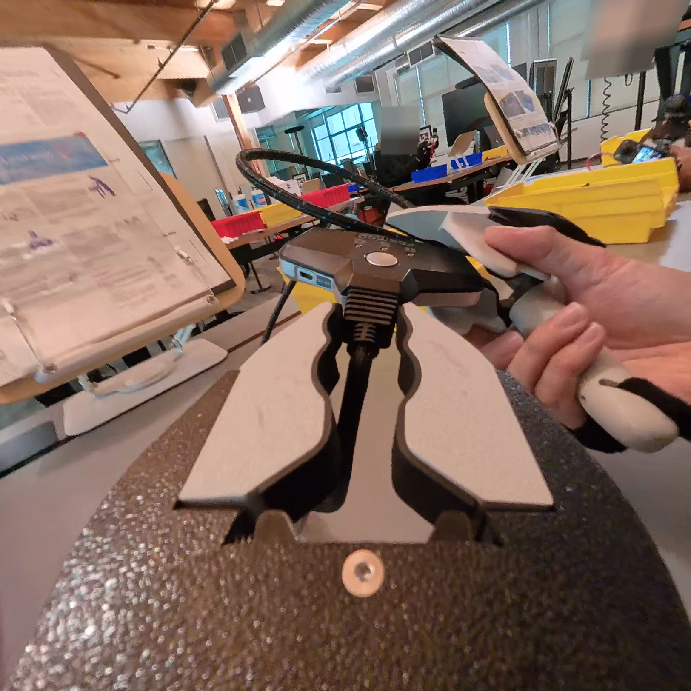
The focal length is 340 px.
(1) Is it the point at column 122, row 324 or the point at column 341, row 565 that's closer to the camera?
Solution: point at column 341, row 565
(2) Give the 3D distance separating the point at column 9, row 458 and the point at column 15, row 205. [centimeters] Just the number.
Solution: 31.3
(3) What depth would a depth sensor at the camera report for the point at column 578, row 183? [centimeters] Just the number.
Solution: 72.2
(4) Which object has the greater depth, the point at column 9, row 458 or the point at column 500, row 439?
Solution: point at column 9, row 458
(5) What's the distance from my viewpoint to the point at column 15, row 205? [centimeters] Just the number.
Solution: 43.2
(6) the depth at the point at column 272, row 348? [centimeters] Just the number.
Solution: 10.2
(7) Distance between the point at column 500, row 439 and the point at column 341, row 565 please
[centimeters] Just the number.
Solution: 4.2
